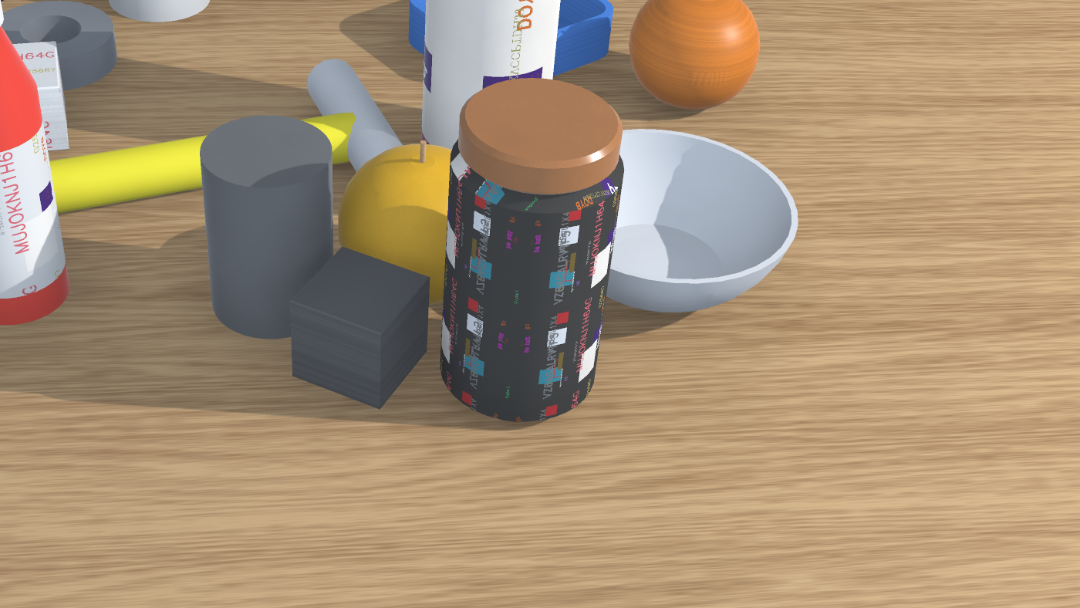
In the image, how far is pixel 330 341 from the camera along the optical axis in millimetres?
590

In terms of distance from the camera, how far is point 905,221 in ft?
2.427

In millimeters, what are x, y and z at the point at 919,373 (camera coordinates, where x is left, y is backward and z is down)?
(-171, -648, 31)

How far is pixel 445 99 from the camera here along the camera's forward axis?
0.706 meters

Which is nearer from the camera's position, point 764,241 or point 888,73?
point 764,241

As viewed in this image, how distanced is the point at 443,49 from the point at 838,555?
0.995 ft

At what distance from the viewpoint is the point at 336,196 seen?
28.20 inches

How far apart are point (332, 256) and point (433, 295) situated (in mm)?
48

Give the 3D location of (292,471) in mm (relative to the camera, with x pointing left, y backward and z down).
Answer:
(98, -570, 67)

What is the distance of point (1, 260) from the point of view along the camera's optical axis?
0.601 m

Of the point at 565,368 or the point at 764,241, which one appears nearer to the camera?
the point at 565,368

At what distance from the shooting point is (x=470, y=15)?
0.671 meters

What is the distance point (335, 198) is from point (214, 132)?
0.379 ft

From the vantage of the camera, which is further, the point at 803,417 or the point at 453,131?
the point at 453,131

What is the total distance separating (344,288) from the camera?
1.950 feet

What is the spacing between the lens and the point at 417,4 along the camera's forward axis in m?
0.821

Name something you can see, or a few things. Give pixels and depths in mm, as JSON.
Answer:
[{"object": "cylinder", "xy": [265, 218], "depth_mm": 589}, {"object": "jar", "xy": [528, 247], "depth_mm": 537}]

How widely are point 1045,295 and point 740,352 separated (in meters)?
0.167
